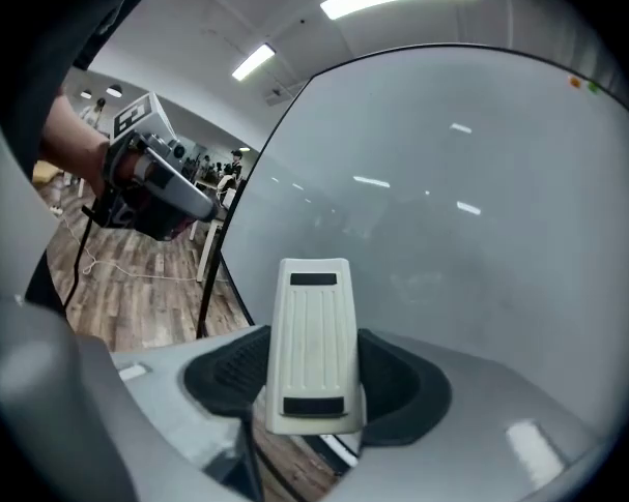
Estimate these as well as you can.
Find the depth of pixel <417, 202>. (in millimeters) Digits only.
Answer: 178
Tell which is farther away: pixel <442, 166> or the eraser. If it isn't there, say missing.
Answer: pixel <442, 166>
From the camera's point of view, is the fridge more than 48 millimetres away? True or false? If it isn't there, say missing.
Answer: missing
